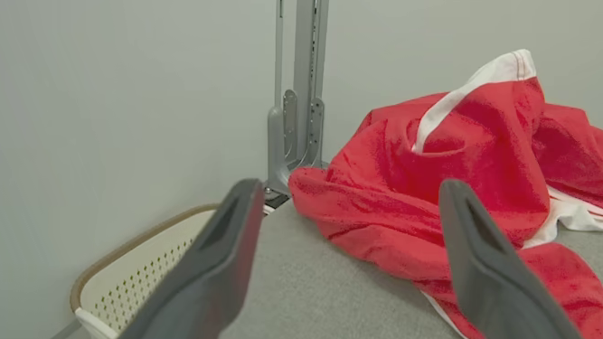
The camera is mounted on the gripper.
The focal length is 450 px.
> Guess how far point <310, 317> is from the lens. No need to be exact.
0.29 m
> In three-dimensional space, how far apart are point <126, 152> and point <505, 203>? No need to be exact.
0.50 m
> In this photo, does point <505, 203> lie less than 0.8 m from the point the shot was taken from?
Yes
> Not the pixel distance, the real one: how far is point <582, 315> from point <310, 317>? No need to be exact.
0.16 m
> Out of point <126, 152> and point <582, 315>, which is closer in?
Point <582, 315>
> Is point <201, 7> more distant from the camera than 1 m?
No
